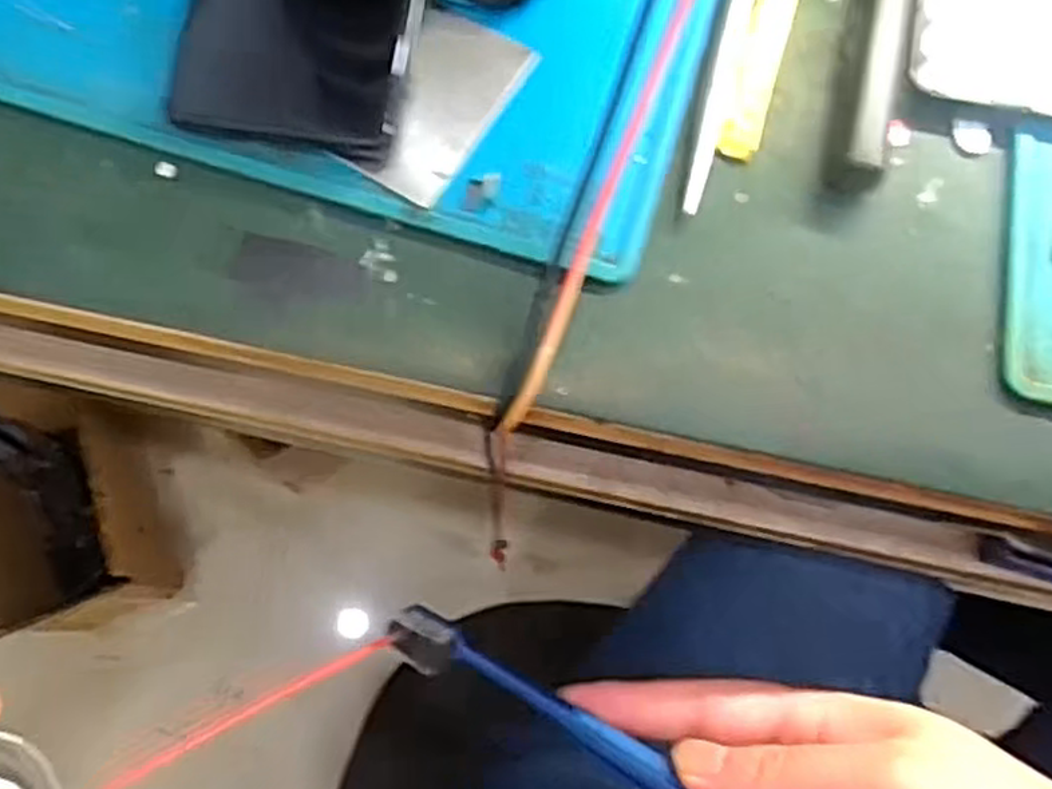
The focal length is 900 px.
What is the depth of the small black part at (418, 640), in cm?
30.9
